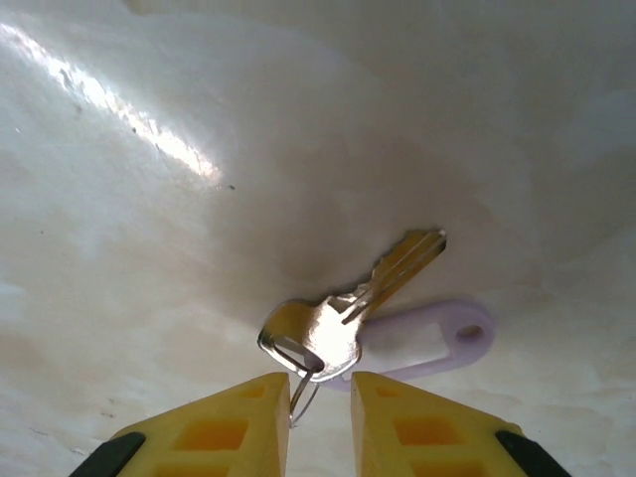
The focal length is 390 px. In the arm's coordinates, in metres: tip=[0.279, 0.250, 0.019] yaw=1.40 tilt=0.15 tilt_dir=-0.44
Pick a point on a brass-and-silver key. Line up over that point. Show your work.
Brass-and-silver key: pixel (333, 323)
Going straight down, the gripper lands at: (321, 362)
Gap right in the image ~ 0.003 m
Gap up in the image ~ 0.013 m
Image right, in the arm's axes = (cos(yaw), sin(yaw)) = (cos(1.40), sin(1.40)) = (0.170, 0.985)
Image up, in the arm's axes = (-sin(yaw), cos(yaw)) = (-0.985, 0.170)
Move = gap right * image right + gap up * image up = 0.003 * (0.170, 0.985) + 0.013 * (-0.985, 0.170) = (-0.012, 0.005) m
New position = tip + move = (0.279, 0.250) + (-0.012, 0.005) = (0.267, 0.255) m
Distance to move = sqrt((-0.012)**2 + 0.005**2) = 0.013 m
Already lined up (within 0.02 m)? 0.013 < 0.02, so yes
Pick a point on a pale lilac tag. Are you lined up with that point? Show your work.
Pale lilac tag: pixel (432, 343)
Going straight down, the gripper lands at: (321, 362)
Gap right in the image ~ 0.029 m
Gap up in the image ~ 0.005 m
Image right, in the arm's axes = (cos(yaw), sin(yaw)) = (cos(1.40), sin(1.40)) = (0.170, 0.985)
Image up, in the arm's axes = (-sin(yaw), cos(yaw)) = (-0.985, 0.170)
Move = gap right * image right + gap up * image up = 0.029 * (0.170, 0.985) + 0.005 * (-0.985, 0.170) = (0.000, 0.029) m
New position = tip + move = (0.279, 0.250) + (0.000, 0.029) = (0.279, 0.279) m
Distance to move = sqrt(0.000**2 + 0.029**2) = 0.029 m
Lined up (within 0.02 m)? 0.029 >= 0.02, so no
